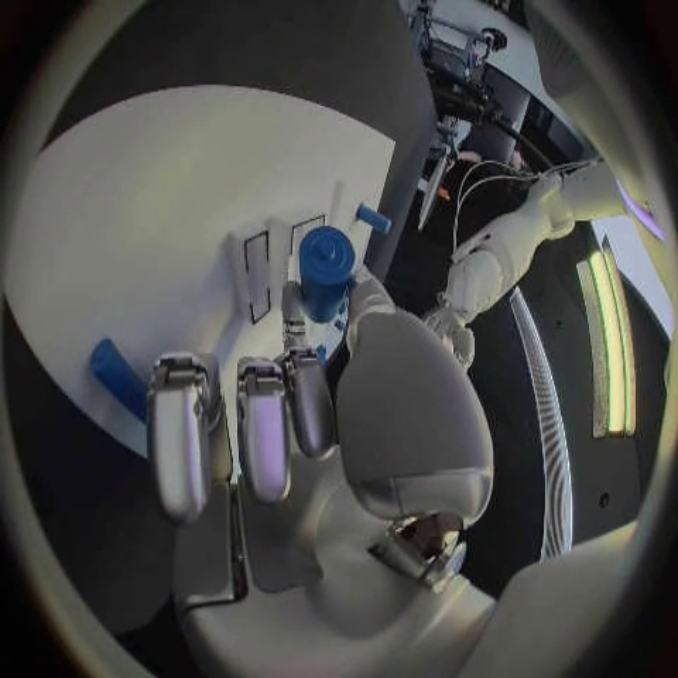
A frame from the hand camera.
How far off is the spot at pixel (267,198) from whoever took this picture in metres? 0.108
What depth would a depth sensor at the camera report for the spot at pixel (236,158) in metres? 0.076
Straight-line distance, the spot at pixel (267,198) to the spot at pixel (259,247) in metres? 0.029
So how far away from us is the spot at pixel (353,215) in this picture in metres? 0.225
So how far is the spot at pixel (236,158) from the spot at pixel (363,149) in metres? 0.157
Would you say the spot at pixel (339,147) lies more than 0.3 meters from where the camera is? No.
